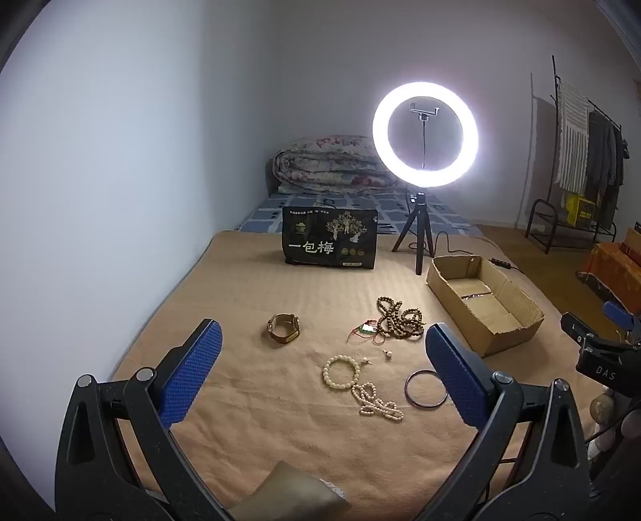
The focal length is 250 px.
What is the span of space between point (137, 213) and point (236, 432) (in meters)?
0.44

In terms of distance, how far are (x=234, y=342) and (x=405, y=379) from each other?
0.29 m

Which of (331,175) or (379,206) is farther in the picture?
(331,175)

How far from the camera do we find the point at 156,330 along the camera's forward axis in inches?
15.40

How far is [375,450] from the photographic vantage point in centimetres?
22.8

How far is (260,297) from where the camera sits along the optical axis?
510 millimetres

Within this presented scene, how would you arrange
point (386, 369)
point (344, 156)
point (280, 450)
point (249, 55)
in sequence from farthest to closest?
point (344, 156) > point (249, 55) > point (386, 369) > point (280, 450)

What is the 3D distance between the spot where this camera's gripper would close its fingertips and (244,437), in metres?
0.25

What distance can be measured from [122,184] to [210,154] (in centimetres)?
38.6

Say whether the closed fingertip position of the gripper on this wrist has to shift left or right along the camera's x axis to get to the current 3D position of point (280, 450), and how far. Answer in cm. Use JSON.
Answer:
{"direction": "left", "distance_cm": 5.0}

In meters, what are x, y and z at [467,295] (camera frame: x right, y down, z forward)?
(0.334, 0.098, 0.488)

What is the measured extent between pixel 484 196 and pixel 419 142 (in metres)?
1.72

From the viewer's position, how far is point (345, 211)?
0.58 meters

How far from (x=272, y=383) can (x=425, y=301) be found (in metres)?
0.35

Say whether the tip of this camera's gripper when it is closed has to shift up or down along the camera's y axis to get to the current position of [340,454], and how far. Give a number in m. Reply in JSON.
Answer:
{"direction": "down", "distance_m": 0.211}

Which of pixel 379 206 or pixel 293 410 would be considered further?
pixel 379 206

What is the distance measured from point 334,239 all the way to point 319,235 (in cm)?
3.9

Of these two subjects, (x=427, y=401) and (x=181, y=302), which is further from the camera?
(x=181, y=302)

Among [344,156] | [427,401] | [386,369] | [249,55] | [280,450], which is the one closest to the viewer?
[280,450]

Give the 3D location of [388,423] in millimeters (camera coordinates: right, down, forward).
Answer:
(89, 227, 261)

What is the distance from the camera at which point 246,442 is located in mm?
234

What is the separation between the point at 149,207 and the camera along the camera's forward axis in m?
0.43

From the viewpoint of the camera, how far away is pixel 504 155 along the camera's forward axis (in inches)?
61.62

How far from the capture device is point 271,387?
31.8cm

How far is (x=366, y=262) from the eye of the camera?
1.998 ft

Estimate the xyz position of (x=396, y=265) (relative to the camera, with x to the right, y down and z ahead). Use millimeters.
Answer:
(198, 34, 634)

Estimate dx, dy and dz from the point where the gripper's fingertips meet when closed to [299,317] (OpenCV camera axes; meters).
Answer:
(-0.043, 0.088, 0.329)
